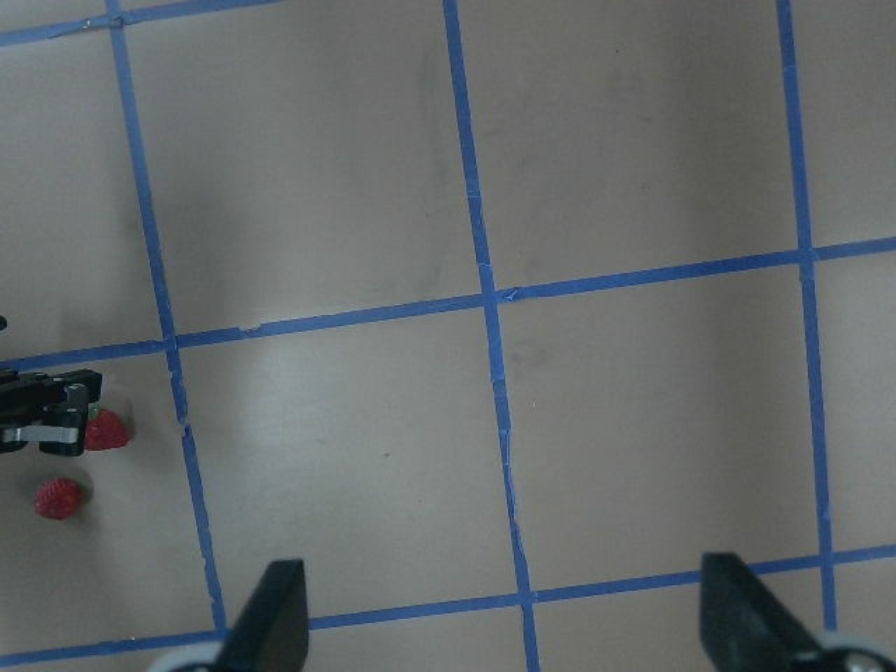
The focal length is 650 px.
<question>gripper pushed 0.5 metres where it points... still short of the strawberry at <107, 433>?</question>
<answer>no</answer>
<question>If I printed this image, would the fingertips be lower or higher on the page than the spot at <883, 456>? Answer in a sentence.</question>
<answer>In the image, the fingertips appear lower than the spot at <883, 456>.</answer>
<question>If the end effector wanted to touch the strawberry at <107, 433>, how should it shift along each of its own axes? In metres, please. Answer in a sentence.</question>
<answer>In the end effector's own frame, reaching the strawberry at <107, 433> takes a move of 0.270 metres left, 0.046 metres down and 0.315 metres forward.</answer>
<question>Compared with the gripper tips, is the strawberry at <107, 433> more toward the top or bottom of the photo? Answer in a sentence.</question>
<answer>The strawberry at <107, 433> is closer to the top edge than the gripper tips.</answer>
